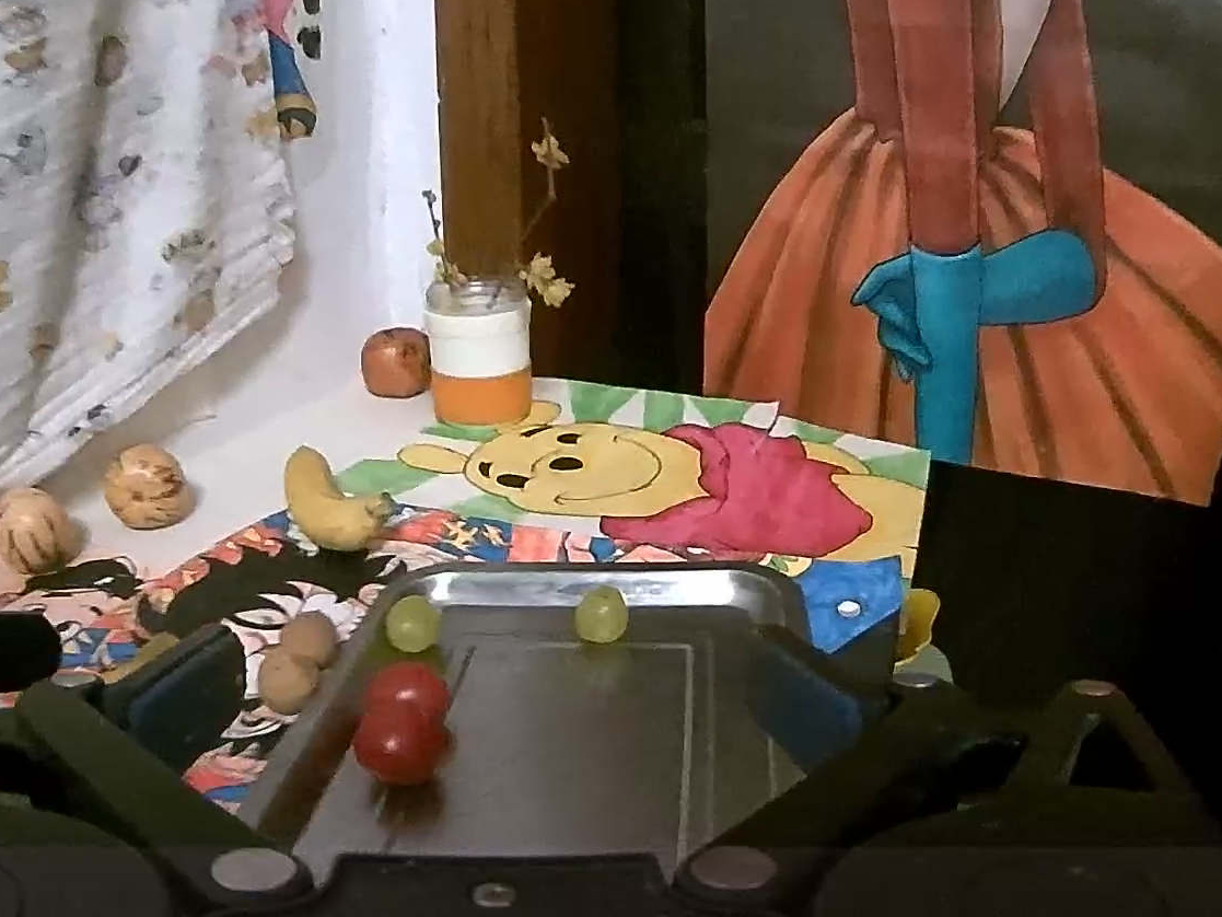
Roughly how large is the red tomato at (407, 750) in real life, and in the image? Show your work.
Real span ≈ 3.3 cm
Edges: (357, 726), (437, 765)
Span in the image = √((437 − 357)² + (765 − 726)²) = 89 px
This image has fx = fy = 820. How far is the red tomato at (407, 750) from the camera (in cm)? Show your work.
Depth = focal length × real span / span in the image = 820 × 3.3 / 89 = 30.4 cm
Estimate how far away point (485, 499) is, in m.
0.526
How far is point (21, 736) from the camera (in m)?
0.071
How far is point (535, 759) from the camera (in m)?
0.296
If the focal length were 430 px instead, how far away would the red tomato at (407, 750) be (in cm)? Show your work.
Depth = focal length × real span / span in the image = 430 × 3.3 / 89 = 15.9 cm
